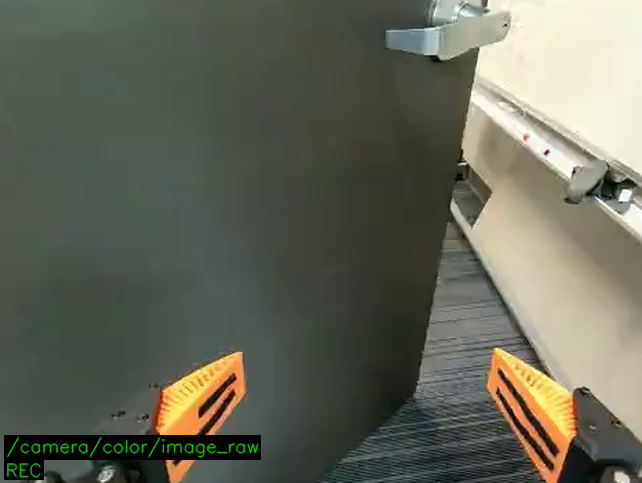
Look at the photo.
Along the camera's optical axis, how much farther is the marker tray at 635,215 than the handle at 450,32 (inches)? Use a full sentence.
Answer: From the viewpoint, the marker tray at 635,215 is farther than the handle at 450,32 by approximately 10.2 in.
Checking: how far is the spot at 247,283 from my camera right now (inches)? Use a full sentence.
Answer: The spot at 247,283 has a depth from the camera of 16.6 in.
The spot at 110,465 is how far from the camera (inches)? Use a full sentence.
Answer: Along the camera's viewing axis, the spot at 110,465 is 4.0 in out.
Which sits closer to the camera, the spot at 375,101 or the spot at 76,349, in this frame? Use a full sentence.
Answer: Looking at the spot at 375,101 and the spot at 76,349, what sits nearer the lens is the spot at 76,349.
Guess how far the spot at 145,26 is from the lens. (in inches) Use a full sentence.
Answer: The depth of the spot at 145,26 is 10.6 in.
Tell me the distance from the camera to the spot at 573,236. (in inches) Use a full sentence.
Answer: Looking through the camera, the spot at 573,236 is about 38.4 in away.
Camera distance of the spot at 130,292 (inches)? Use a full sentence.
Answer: In camera coordinates, the spot at 130,292 has a depth of 13.6 in.
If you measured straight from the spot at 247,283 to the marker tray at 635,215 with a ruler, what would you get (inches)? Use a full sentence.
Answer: The marker tray at 635,215 lies at a distance from the spot at 247,283 of about 30.1 in.
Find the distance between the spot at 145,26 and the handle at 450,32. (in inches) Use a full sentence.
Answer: Going straight from the spot at 145,26 to the handle at 450,32 covers 10.7 in.
